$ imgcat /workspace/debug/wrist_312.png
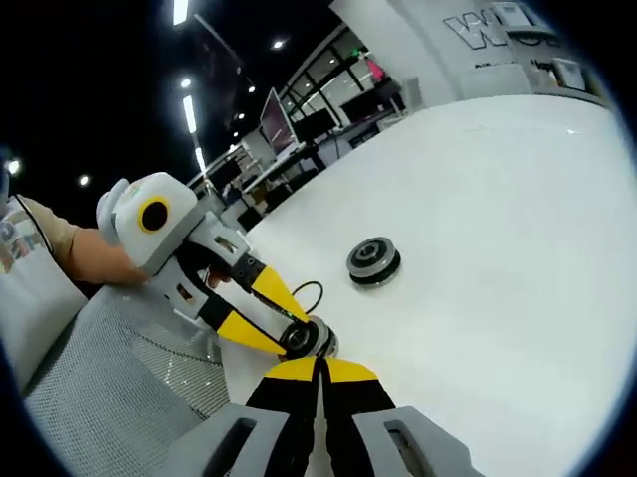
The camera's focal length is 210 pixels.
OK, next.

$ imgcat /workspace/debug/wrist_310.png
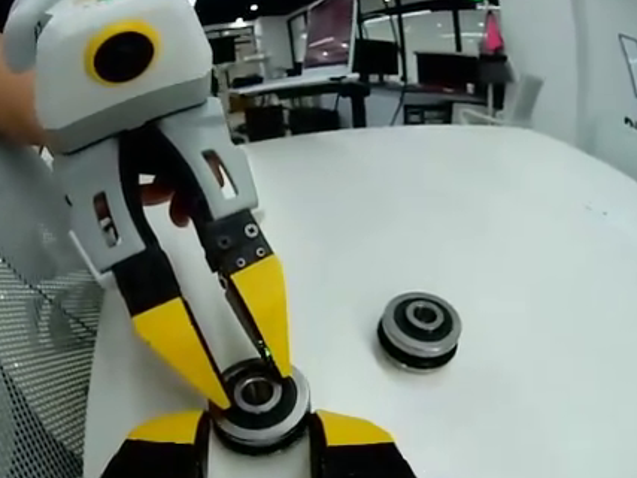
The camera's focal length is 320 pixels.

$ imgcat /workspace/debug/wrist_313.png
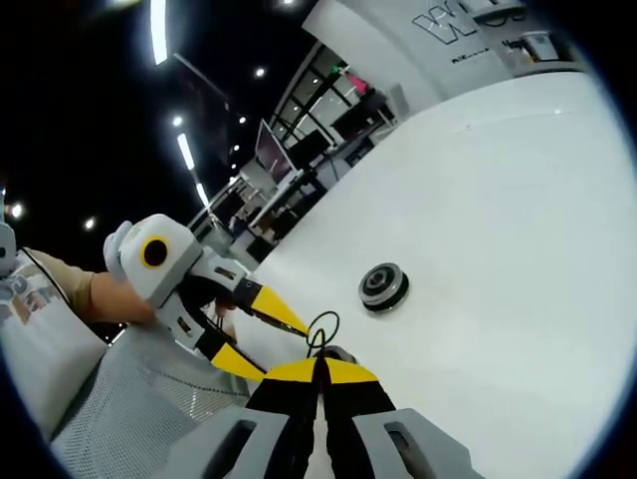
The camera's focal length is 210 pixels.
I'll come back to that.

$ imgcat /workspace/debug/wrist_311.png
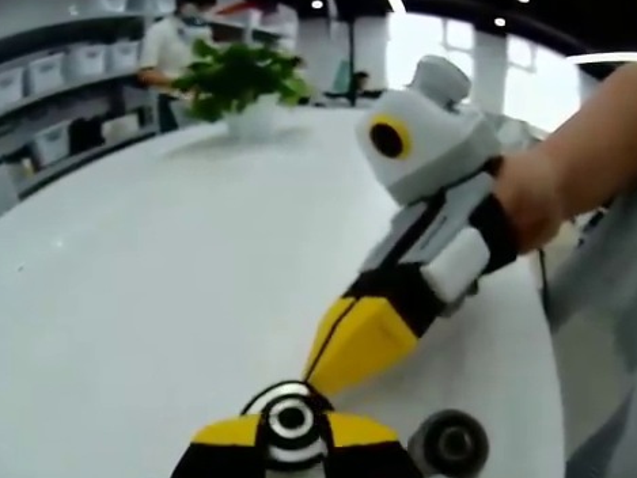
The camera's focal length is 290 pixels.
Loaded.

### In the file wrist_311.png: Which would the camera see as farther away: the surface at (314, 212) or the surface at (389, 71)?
the surface at (389, 71)

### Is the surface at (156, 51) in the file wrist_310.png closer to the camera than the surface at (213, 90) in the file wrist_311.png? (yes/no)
yes

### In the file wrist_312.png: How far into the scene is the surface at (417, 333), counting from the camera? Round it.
11 cm

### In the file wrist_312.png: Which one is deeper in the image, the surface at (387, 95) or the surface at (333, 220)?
the surface at (387, 95)

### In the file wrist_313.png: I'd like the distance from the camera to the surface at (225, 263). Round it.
17 cm

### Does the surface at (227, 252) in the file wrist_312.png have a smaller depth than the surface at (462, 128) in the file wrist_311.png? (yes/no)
no

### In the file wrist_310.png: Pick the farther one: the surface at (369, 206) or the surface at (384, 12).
the surface at (384, 12)

